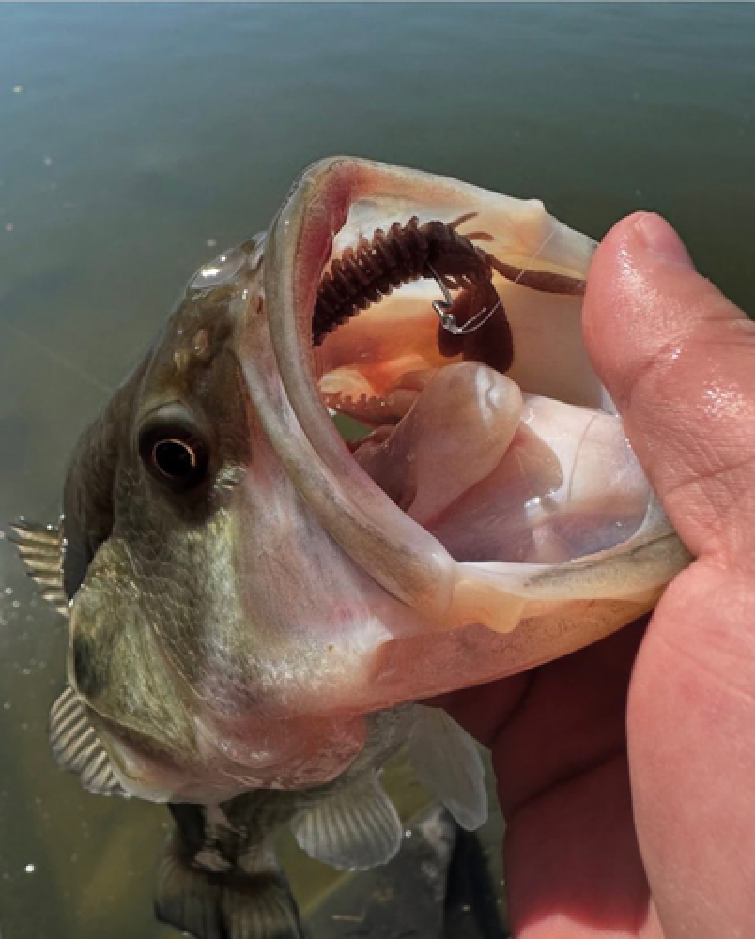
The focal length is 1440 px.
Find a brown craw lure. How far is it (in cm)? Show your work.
Pixel: (442, 267)
Opposite edges: (329, 271), (581, 293)
Apparent size = √((581 - 329)² + (293 - 271)²) = 253 px
True size ≈ 4.8 cm
Distance from the camera = focal length × true size / apparent size = 1440 × 4.8 / 253 = 27.3 cm
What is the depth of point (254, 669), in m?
0.281
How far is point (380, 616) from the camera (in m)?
0.258
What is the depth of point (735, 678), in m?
0.252
